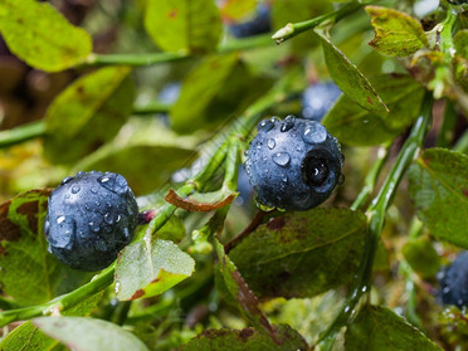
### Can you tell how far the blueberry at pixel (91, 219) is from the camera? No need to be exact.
0.08m

